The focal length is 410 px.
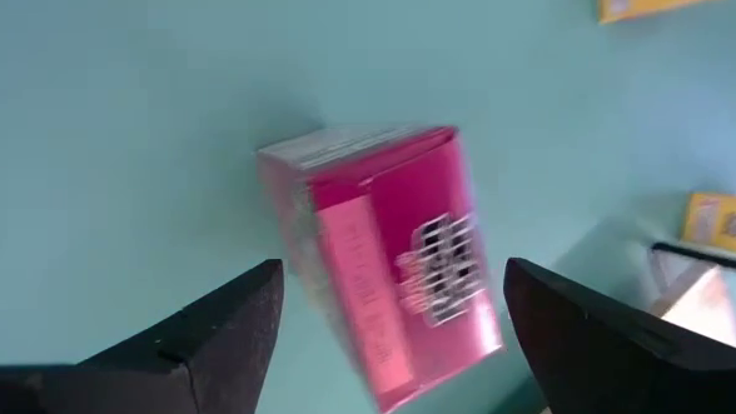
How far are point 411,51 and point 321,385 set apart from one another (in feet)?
0.659

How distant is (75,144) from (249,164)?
0.243 ft

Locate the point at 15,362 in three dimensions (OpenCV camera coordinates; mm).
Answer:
(-161, 71, 184)

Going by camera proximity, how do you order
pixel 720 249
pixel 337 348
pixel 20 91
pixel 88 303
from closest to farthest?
pixel 20 91
pixel 88 303
pixel 337 348
pixel 720 249

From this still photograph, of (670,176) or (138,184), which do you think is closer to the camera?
(138,184)

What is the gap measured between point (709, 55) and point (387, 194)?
34.7cm

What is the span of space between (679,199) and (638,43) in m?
0.133

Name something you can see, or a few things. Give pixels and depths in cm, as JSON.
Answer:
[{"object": "pink cereal box", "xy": [381, 257], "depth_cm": 11.2}]

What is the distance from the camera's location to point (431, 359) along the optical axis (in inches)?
4.82

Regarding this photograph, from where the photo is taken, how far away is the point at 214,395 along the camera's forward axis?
68 millimetres

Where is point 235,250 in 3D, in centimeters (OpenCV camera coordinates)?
(-6.8, 2.3, 21.1)

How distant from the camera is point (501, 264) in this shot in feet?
0.894

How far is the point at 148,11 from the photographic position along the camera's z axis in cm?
17.9

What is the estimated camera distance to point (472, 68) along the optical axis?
240 millimetres

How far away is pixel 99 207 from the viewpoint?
18.5 centimetres

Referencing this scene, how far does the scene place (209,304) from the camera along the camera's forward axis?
0.078 meters

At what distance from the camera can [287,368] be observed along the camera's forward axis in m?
0.233

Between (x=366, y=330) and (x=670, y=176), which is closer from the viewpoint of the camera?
(x=366, y=330)
